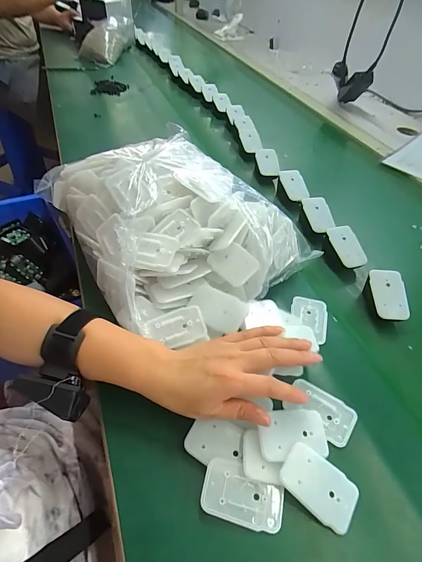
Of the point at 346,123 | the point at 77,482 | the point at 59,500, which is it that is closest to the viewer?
the point at 59,500

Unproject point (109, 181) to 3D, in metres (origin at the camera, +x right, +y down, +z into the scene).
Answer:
(-0.129, -0.127, 0.426)

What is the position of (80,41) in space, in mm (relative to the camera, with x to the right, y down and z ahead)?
(-410, -754, 1047)

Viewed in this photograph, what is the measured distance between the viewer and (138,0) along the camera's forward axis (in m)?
1.534

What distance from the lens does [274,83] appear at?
97.4cm

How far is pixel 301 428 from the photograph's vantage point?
12.56 inches

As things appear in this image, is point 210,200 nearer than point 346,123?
Yes

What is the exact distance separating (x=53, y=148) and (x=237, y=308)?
3.784 feet

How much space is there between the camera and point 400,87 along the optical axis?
3.014 ft

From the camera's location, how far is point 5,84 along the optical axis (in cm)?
104.9

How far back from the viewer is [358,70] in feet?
2.463

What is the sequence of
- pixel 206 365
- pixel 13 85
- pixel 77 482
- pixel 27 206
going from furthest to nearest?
1. pixel 13 85
2. pixel 27 206
3. pixel 77 482
4. pixel 206 365

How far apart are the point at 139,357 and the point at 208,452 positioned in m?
0.108

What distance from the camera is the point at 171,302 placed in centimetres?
39.8

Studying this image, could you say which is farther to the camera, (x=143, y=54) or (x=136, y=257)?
(x=143, y=54)

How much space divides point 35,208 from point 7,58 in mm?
647

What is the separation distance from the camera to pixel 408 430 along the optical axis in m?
0.342

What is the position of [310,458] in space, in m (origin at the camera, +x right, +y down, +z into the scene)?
(0.090, 0.162, 0.304)

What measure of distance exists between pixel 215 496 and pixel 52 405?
16.9 cm

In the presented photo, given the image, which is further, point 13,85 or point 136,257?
point 13,85

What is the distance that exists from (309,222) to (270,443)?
0.349m

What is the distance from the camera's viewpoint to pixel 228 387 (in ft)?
0.961

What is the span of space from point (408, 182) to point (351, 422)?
53.0cm
